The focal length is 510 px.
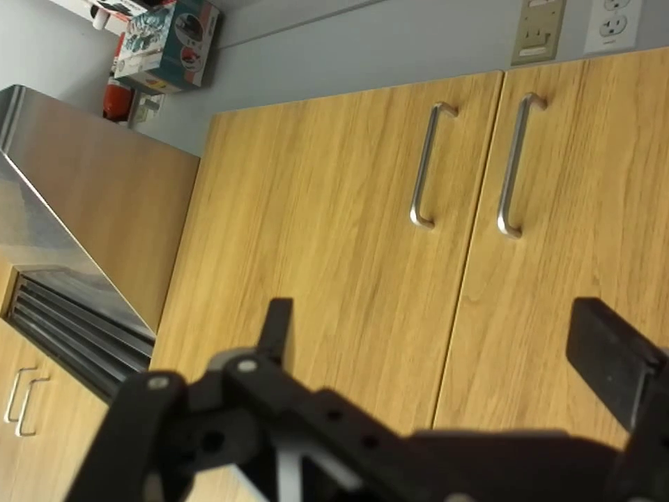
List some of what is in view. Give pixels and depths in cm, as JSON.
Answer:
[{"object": "hood", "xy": [26, 203], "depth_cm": 66.7}]

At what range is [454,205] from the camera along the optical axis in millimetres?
433

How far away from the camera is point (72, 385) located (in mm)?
882

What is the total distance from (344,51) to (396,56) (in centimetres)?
15.4

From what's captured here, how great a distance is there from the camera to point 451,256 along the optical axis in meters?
0.43

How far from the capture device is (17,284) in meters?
1.26

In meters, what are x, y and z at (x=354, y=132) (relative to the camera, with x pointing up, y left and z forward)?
(0.124, -0.021, 0.533)

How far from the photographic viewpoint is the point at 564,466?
0.289ft

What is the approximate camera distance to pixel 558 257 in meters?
0.37

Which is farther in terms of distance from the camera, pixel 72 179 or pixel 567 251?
pixel 72 179

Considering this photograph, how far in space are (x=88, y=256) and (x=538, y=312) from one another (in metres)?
0.54

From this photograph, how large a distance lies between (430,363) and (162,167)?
477mm

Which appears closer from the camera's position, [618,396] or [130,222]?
[618,396]

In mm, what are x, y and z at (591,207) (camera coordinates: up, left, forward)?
(31, -181, 361)

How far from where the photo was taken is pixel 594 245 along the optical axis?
355 mm

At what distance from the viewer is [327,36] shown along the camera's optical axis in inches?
45.73

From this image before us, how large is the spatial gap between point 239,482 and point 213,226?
317 millimetres

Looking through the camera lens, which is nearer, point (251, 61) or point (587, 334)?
point (587, 334)
